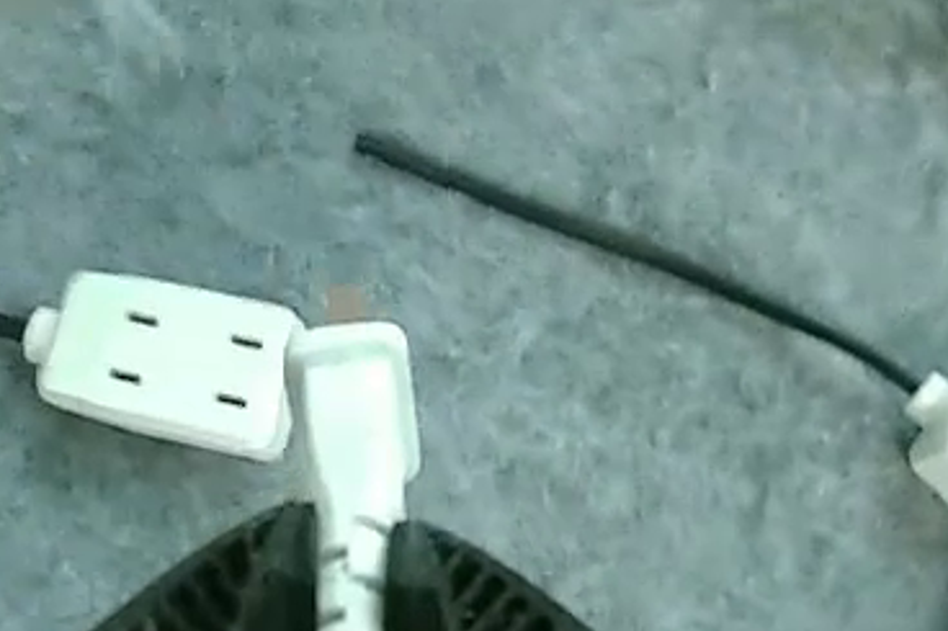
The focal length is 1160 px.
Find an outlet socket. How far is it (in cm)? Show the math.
Position in the image: (163, 364)
Edge pixels: (146, 432), (177, 284)
Apparent size = sqrt((177 - 146)**2 + (432 - 284)**2) = 151 px
True size ~ 3.0 cm
Depth = focal length * true size / apparent size = 1160 * 3.0 / 151 = 23.0 cm
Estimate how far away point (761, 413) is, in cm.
24.6
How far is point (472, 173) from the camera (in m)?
0.26
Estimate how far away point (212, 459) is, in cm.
24.1
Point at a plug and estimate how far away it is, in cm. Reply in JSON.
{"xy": [356, 397], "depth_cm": 13.1}
